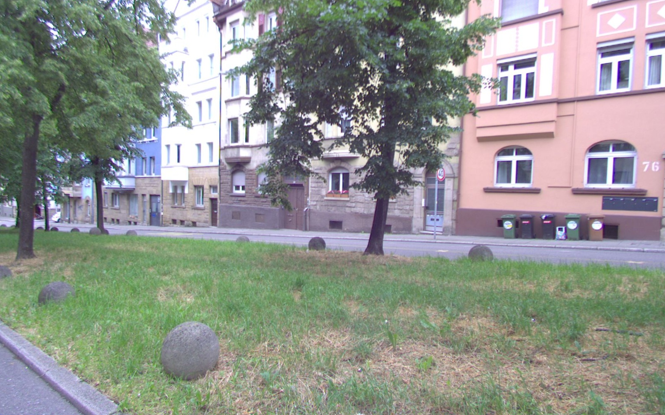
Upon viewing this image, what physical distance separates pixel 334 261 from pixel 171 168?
2710 centimetres

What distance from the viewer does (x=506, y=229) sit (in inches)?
648

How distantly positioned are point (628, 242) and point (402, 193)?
1009cm

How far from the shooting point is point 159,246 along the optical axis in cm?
1220

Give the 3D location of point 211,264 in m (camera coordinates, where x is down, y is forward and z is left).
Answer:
(1.09, 8.02, 2.40)

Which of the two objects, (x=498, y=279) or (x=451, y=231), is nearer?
(x=498, y=279)

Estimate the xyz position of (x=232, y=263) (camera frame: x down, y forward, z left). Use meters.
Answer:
(1.03, 7.67, 1.91)

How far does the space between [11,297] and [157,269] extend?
228cm

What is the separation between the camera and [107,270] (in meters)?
7.71

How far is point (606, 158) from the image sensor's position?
1554 cm

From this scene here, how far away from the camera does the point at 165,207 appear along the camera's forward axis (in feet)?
114

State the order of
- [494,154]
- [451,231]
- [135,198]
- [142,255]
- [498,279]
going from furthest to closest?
1. [135,198]
2. [451,231]
3. [494,154]
4. [142,255]
5. [498,279]

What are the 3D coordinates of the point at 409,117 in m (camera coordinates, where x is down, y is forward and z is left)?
(-1.74, 8.18, -1.50)

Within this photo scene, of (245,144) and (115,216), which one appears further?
(115,216)

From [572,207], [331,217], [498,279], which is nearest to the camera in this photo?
[498,279]

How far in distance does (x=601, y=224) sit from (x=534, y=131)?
409 centimetres

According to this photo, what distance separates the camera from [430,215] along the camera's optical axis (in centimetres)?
1957

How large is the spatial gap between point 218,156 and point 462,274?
2549cm

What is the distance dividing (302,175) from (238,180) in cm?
1979

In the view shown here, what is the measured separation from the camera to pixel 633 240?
14331mm

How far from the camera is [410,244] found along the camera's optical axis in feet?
52.6

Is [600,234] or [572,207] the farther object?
[572,207]

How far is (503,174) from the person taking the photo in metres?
17.7
